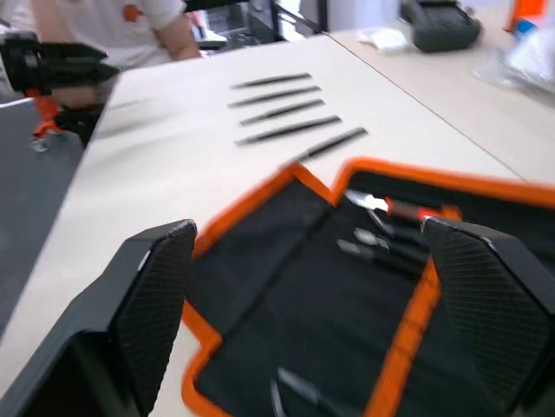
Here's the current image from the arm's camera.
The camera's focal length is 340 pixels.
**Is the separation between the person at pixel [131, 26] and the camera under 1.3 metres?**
yes

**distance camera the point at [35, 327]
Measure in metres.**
That's 0.223 metres.

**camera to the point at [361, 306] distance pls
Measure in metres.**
Its depth is about 0.200 metres.

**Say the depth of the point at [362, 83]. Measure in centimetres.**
Its depth is about 47.0 centimetres.

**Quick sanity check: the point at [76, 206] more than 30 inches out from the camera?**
no

